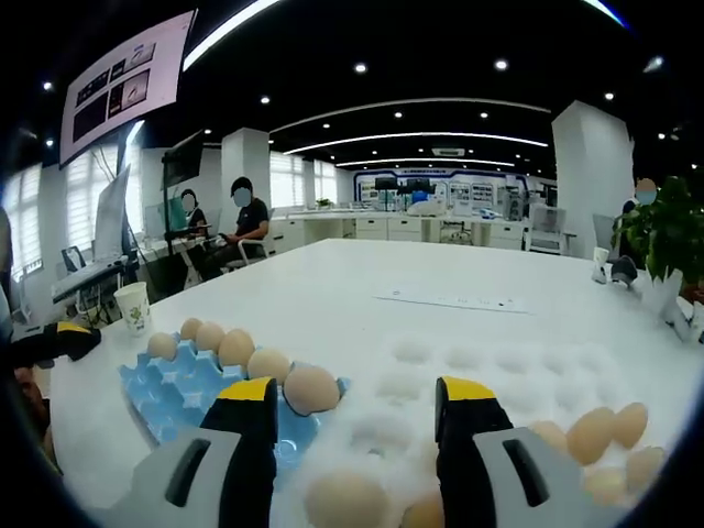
1. I'd like to know which is nearer the camera: point column 370, row 420 or the white tray near column 495, row 375.
A. the white tray near column 495, row 375
B. point column 370, row 420
B. point column 370, row 420
2. I'd like to know which is nearer the camera: point column 427, row 388 or point column 178, row 359.
A. point column 427, row 388
B. point column 178, row 359
A. point column 427, row 388
3. I'd like to know which is nearer the camera: point column 373, row 339 or point column 343, row 277.
A. point column 373, row 339
B. point column 343, row 277
A. point column 373, row 339
4. I'd like to know which is nearer the camera: point column 254, row 187 or point column 311, row 169.
A. point column 311, row 169
B. point column 254, row 187
B. point column 254, row 187
